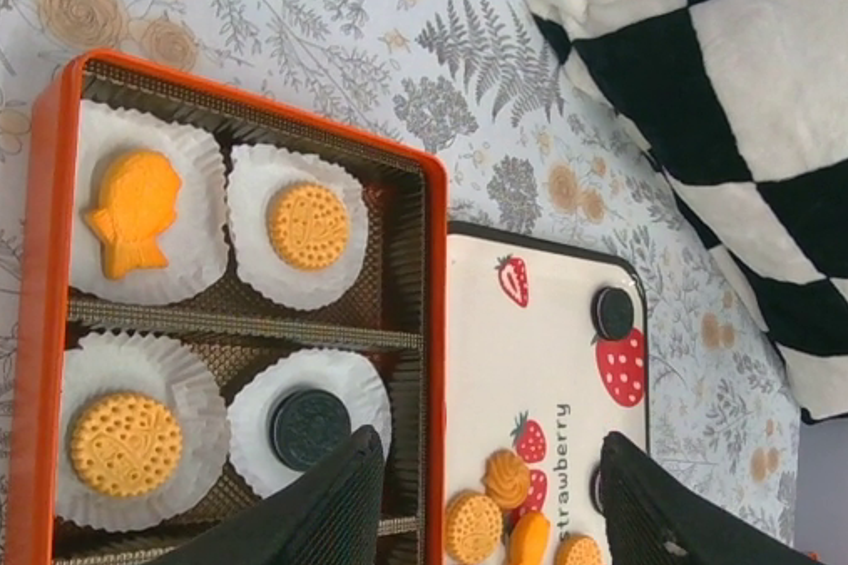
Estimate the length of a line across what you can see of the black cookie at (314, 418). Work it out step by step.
Actual size ≈ 4.4 cm
Edge pixels: (276, 452), (338, 398)
Apparent size = √((338 − 276)² + (452 − 398)²) = 82 px
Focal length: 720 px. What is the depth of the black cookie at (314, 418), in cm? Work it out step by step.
Distance = focal length × actual size / apparent size = 720 × 4.4 / 82 = 38.6 cm
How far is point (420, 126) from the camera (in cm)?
48.6
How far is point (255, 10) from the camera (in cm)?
40.2
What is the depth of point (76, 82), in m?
0.284
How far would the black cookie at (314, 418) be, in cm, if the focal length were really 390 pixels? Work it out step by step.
Distance = focal length × actual size / apparent size = 390 × 4.4 / 82 = 20.9 cm
